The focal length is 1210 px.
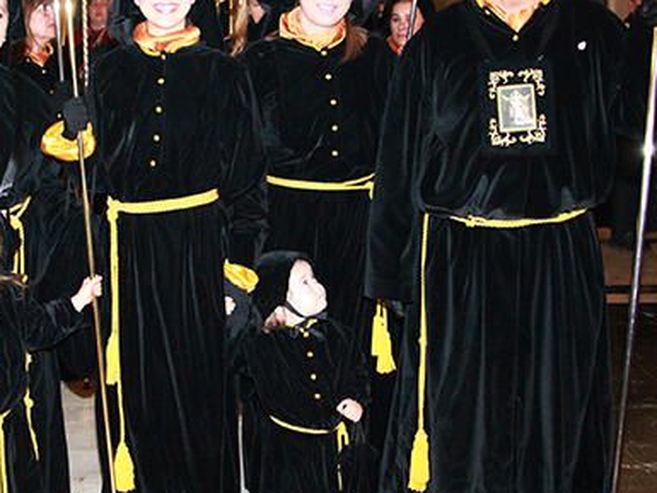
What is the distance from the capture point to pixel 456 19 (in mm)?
3964

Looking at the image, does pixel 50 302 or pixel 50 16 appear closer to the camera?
pixel 50 302

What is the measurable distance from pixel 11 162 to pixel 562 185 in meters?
1.77

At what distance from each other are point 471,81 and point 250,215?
83 cm

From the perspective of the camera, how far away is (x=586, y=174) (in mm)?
3983

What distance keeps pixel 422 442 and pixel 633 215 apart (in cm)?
618

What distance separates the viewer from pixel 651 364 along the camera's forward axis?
6.74 meters

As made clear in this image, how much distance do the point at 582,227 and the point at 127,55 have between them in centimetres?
158

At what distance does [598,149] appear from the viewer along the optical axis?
13.2 ft

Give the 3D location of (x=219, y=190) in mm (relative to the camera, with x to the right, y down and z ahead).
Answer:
(-360, -186, 3987)

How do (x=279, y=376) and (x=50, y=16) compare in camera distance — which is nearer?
(x=279, y=376)

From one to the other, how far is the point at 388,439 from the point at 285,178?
3.22 ft

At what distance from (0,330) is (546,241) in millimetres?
1748

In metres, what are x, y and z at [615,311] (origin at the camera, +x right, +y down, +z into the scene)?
(1.73, 0.39, 7.80)

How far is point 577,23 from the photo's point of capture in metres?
3.98

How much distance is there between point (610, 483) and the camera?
4.05 meters

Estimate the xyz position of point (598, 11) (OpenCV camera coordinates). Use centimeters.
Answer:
(85, -76, 401)

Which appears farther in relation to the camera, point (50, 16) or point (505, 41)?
point (50, 16)

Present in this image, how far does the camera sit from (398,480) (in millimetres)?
4279

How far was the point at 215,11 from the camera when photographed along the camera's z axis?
4.03 m

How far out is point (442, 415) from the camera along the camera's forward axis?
4.10m
